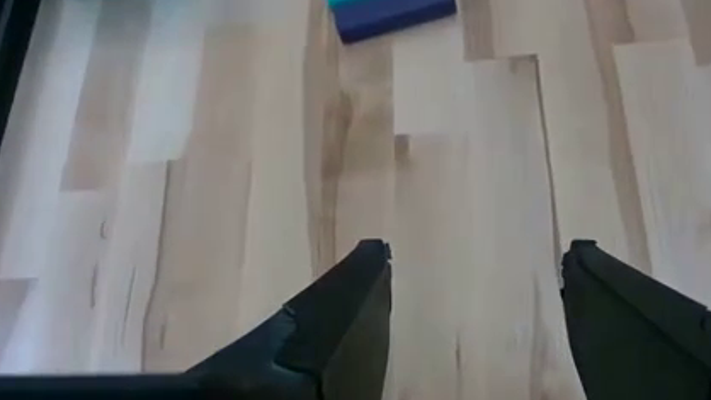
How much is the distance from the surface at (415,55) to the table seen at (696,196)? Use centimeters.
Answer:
17.9
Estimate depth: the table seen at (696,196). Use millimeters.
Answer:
263
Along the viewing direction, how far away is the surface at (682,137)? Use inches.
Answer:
10.8
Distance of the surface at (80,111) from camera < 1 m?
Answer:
Yes.
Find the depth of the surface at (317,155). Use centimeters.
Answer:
33.3
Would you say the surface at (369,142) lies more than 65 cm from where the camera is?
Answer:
No.
